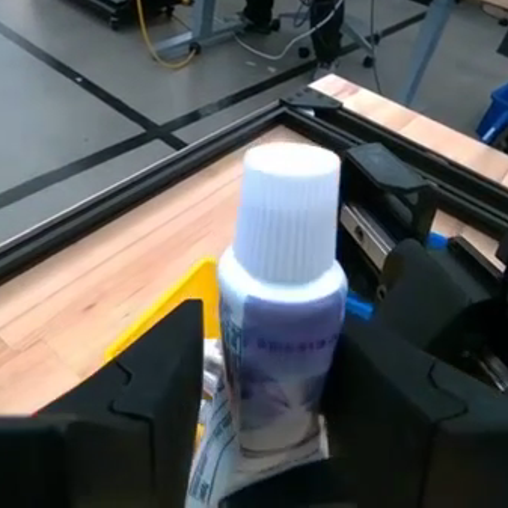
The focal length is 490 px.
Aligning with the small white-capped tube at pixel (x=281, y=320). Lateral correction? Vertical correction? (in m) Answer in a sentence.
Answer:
To aim the arm at the small white-capped tube at pixel (x=281, y=320), jog it 0.000 m to the right and 0.017 m up.
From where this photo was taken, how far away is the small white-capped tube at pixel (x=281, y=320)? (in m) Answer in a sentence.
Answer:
From the viewpoint of this photo, the small white-capped tube at pixel (x=281, y=320) is 0.078 m away.
